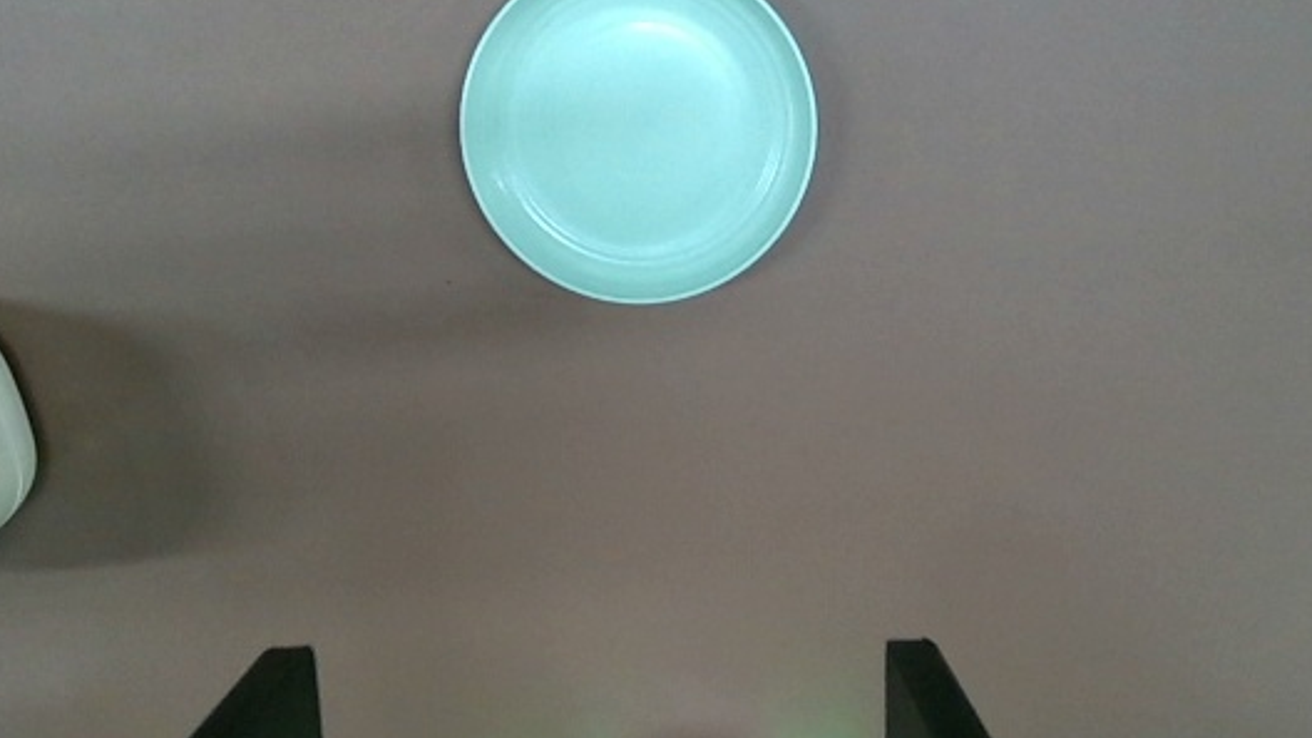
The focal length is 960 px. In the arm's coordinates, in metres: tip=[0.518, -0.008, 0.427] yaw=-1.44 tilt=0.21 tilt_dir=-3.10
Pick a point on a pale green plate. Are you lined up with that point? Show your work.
Pale green plate: pixel (639, 123)
Where the gripper would land: (669, 153)
Gap right in the image ~ -0.017 m
Gap up in the image ~ 0.017 m
Image right, in the arm's axes = (cos(yaw), sin(yaw)) = (cos(-1.44), sin(-1.44)) = (0.130, -0.991)
Image up, in the arm's axes = (-sin(yaw), cos(yaw)) = (0.991, 0.130)
Move = gap right * image right + gap up * image up = -0.017 * (0.130, -0.991) + 0.017 * (0.991, 0.130) = (0.015, 0.019) m
New position = tip + move = (0.518, -0.008) + (0.015, 0.019) = (0.533, 0.011) m
Distance to move = sqrt(0.015**2 + 0.019**2) = 0.024 m
Lined up (within 0.02 m)? 0.024 >= 0.02, so no
